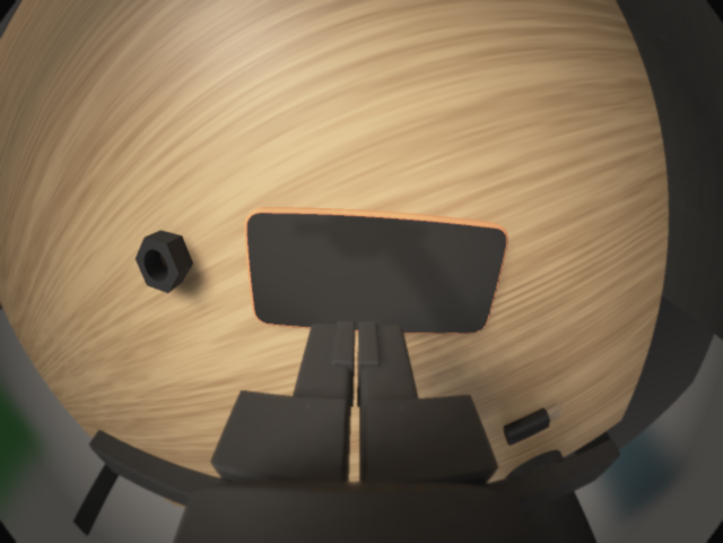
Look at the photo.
Estimate how far from the lens the phone near column 373, row 268 is. [centimetres] A rough figure will do. Answer: About 14 centimeters
In this photo, does the point at column 197, row 372 lie less than 32 centimeters from the point the shot was taken from? Answer yes or no. Answer: Yes
Tell me: the nut near column 155, row 264 or the charger near column 530, row 424, which is nearer the camera? Answer: The nut
What's the distance between the phone near column 373, row 268 and the charger near column 530, row 424 (centimetres)? A rough figure will do. Answer: About 21 centimeters
